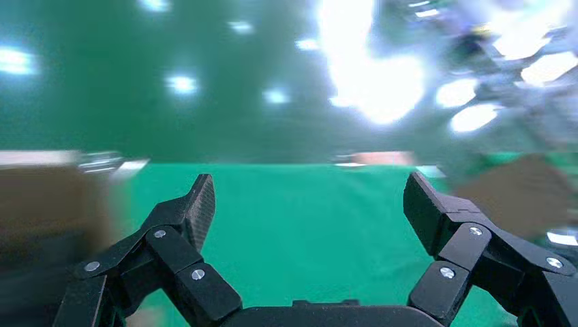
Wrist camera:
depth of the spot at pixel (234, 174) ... 63.0 centimeters.
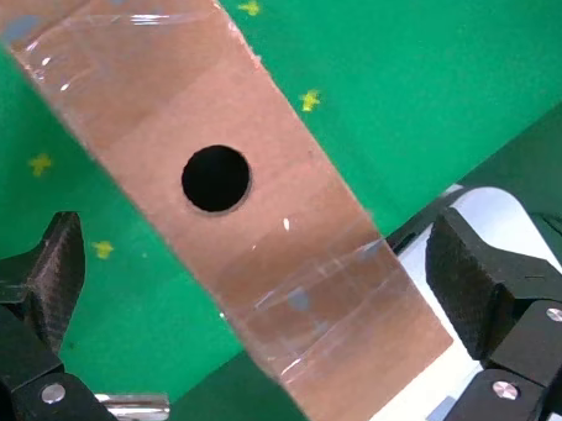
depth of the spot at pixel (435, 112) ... 46.9 centimeters.
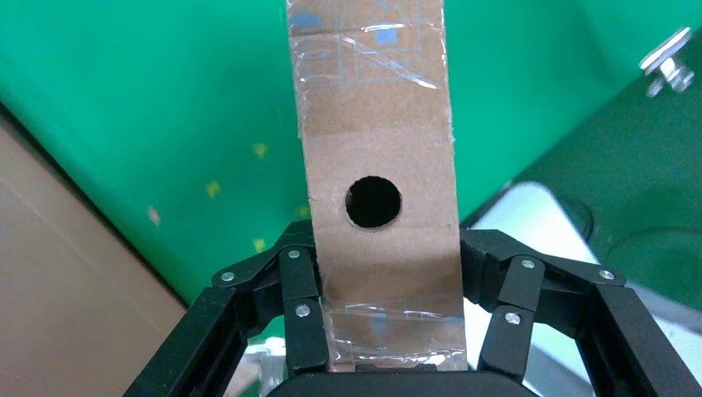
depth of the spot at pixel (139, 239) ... 34.5 centimeters.
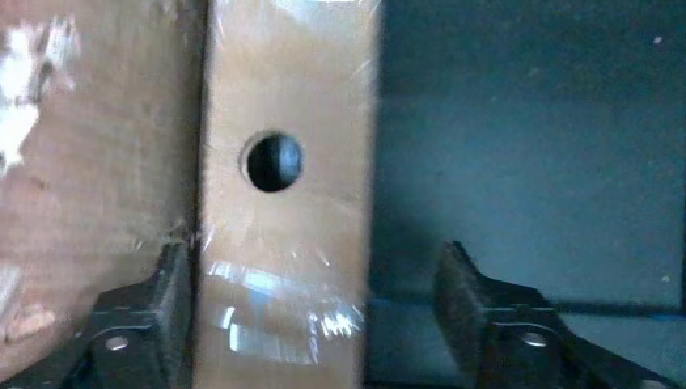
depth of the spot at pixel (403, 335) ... 30.4 centimeters.
